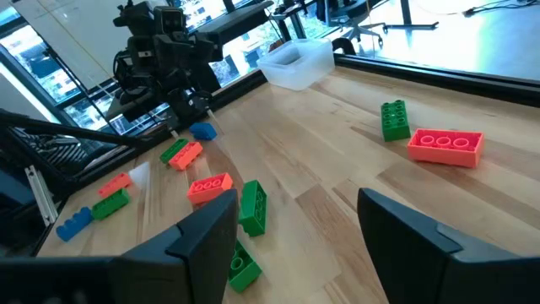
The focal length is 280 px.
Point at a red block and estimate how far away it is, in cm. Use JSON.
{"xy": [437, 146], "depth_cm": 28.7}
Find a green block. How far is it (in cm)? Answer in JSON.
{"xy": [396, 131], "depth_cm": 34.7}
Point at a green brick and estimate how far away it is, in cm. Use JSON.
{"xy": [116, 201], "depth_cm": 51.5}
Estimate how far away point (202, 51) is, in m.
0.540
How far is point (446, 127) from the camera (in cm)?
33.3
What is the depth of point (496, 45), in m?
2.138
